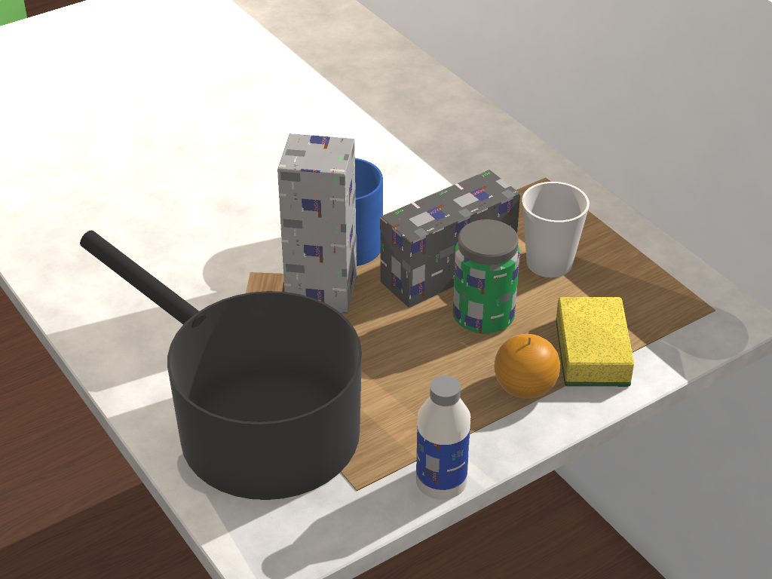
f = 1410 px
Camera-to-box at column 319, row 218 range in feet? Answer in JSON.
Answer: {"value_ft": 5.2}
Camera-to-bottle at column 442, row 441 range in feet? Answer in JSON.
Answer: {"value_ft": 4.6}
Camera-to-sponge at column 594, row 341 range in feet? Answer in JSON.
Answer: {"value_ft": 5.2}
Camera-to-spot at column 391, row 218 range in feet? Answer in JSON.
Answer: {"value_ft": 5.4}
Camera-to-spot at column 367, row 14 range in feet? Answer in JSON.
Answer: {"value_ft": 7.3}
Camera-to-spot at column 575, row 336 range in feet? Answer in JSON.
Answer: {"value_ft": 5.2}
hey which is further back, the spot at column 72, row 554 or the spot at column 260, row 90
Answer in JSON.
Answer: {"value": "spot at column 72, row 554"}
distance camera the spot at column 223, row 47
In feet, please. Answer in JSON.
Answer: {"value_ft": 7.0}
